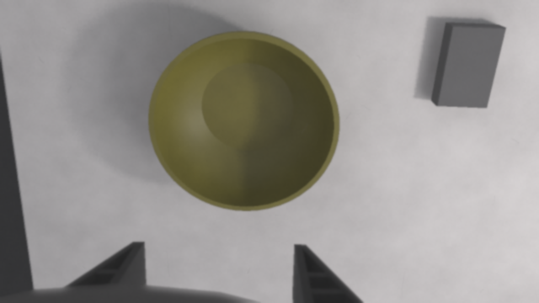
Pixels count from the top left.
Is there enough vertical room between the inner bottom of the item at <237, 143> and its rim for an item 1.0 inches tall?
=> Yes
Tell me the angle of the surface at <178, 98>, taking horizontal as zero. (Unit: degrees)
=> 49 deg
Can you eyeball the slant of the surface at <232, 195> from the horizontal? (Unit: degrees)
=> 77 deg
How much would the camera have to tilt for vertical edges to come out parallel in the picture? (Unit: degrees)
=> 66 deg
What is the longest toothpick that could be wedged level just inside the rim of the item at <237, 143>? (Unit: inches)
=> 4.6 inches
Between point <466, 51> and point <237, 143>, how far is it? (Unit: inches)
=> 6.8 inches
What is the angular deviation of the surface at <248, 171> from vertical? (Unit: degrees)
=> 46 deg
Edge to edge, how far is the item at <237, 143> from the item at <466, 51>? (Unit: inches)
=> 3.0 inches
